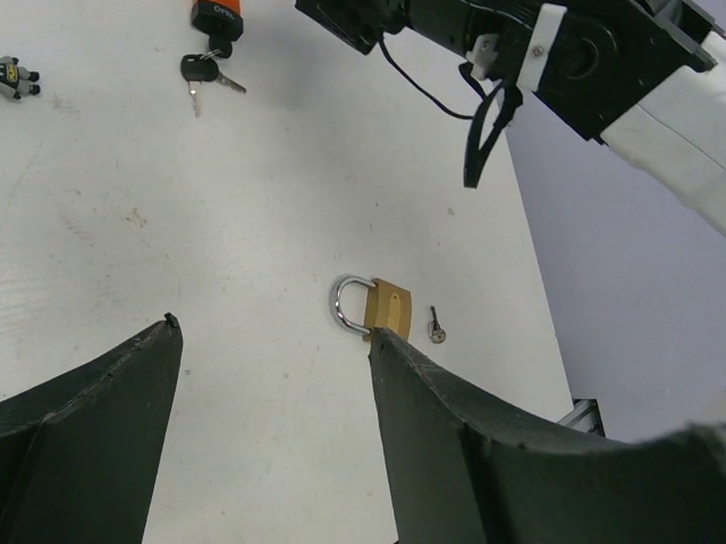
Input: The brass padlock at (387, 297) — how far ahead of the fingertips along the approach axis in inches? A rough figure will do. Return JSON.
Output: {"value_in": 9}
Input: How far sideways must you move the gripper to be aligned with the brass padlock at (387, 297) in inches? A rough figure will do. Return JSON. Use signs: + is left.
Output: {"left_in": -4}
